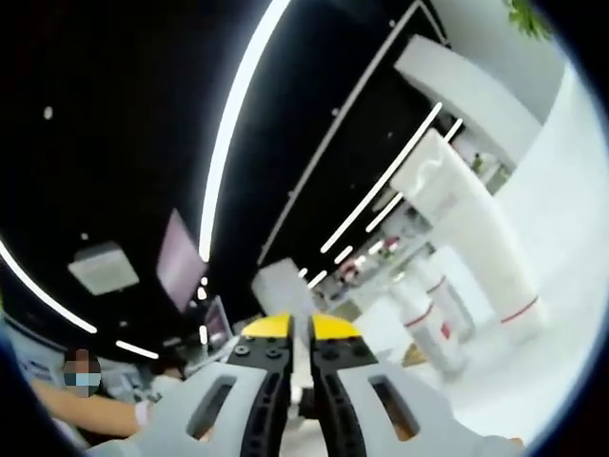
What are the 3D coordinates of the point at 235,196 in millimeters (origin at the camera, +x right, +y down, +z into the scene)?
(-991, -453, 2857)

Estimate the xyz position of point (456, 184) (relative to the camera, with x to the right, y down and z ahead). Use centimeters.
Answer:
(10.6, -3.0, 10.9)

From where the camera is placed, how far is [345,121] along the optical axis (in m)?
2.667

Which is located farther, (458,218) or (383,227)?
(383,227)

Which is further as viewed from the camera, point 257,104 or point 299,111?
point 299,111

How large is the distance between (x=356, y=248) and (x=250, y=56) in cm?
464.6

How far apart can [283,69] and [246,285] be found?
4.660 m

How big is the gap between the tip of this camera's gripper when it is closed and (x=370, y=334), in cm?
44.0

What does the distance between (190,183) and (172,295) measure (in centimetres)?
154.0

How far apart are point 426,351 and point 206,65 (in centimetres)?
212.9

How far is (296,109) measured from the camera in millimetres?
2185

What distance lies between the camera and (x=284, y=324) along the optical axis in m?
0.091

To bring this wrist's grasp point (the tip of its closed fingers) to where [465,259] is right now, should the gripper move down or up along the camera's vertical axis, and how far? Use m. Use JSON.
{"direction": "up", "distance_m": 0.031}

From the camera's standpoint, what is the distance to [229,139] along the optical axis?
1717mm

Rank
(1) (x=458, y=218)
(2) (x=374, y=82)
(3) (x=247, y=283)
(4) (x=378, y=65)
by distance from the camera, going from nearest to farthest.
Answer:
(1) (x=458, y=218)
(4) (x=378, y=65)
(2) (x=374, y=82)
(3) (x=247, y=283)

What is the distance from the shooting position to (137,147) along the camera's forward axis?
1391mm

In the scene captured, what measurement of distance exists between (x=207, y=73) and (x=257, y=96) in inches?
25.69

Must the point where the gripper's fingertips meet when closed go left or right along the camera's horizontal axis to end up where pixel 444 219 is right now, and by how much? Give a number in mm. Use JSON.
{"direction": "right", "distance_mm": 92}

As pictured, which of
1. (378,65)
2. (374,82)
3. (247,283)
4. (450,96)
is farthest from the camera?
(247,283)

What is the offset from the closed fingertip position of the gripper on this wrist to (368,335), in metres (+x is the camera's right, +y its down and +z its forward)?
(0.164, 0.232, 0.335)

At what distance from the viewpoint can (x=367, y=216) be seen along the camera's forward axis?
4989mm

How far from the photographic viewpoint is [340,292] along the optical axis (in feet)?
15.178

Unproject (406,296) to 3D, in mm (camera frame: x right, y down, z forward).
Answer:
(88, 59, 148)

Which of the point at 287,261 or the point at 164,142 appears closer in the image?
the point at 164,142

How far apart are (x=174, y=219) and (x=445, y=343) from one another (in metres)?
1.084

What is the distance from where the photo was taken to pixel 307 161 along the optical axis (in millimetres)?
3003

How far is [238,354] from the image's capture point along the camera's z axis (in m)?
0.063
